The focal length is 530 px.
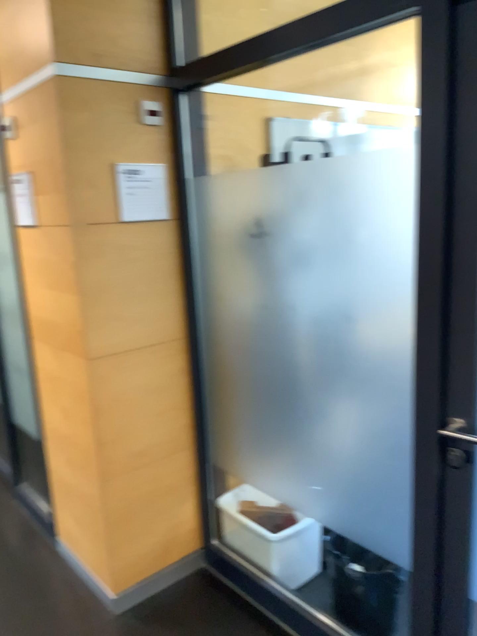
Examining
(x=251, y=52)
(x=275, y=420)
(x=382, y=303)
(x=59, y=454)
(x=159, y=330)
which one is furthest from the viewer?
(x=59, y=454)

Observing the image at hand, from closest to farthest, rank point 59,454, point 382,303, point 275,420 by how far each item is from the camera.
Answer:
point 382,303 < point 275,420 < point 59,454

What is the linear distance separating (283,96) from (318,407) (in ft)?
4.83

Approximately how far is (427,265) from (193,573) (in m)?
1.82

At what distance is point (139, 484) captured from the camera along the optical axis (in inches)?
86.3

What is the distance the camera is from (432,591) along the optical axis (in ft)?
5.01

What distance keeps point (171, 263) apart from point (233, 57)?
801mm

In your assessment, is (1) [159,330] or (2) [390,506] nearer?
(2) [390,506]

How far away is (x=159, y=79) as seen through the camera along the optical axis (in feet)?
6.61

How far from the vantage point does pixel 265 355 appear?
2.00 meters

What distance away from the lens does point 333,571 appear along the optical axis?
2.18 meters

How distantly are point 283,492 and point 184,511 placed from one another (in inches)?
22.3

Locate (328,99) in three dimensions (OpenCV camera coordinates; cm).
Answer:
(45, -105, 265)

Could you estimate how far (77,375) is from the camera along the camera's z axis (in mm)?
2203

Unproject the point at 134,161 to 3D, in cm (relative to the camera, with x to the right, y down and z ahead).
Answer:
(-39, -56, 201)

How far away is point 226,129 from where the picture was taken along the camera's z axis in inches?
88.2

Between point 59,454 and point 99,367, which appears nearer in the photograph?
point 99,367

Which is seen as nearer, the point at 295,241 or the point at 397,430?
the point at 397,430

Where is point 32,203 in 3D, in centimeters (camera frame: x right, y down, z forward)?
(-87, -46, 227)

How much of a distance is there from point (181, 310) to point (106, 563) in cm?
110

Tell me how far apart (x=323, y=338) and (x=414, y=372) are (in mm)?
368

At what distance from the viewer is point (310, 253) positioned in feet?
5.66

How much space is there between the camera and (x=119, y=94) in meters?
1.94
